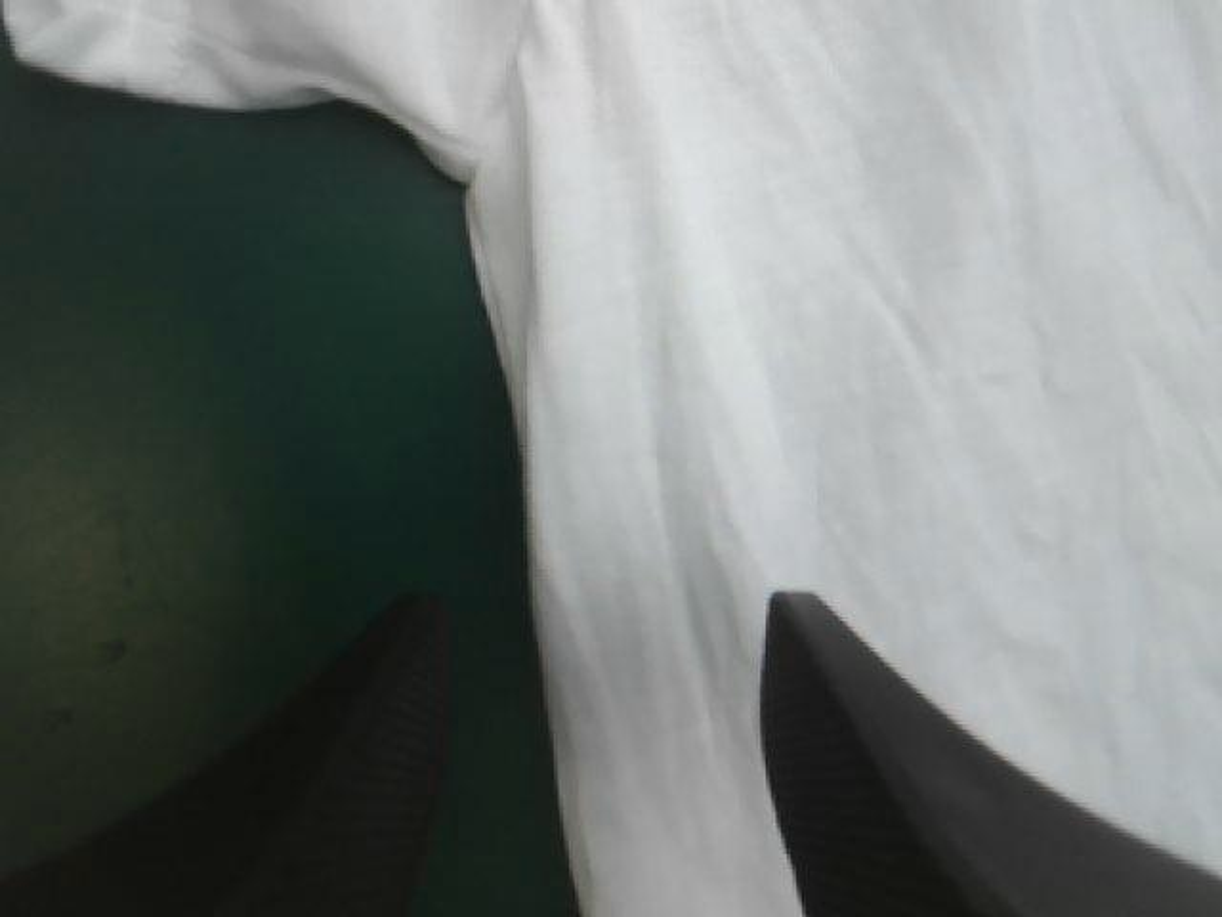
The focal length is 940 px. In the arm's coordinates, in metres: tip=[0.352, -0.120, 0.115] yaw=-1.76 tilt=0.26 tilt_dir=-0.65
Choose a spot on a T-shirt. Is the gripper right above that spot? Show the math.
T-shirt: pixel (850, 277)
Going straight down, the gripper lands at: (589, 584)
Error right in the picture ≈ 0.044 m
Error up in the picture ≈ 0.047 m
Picture right, in the arm's axes = (cos(yaw), sin(yaw)) = (cos(-1.76), sin(-1.76)) = (-0.188, -0.982)
Picture up, in the arm's axes = (-sin(yaw), cos(yaw)) = (0.982, -0.188)
Move = error right * picture right + error up * picture up = 0.044 * (-0.188, -0.982) + 0.047 * (0.982, -0.188) = (0.038, -0.052) m
Goal = tip + move = (0.352, -0.120) + (0.038, -0.052) = (0.390, -0.172) m
Distance to move = sqrt(0.038^2 + (-0.052)^2) = 0.064 m
Lined up (within 0.02 m)? 0.064 >= 0.02, so no
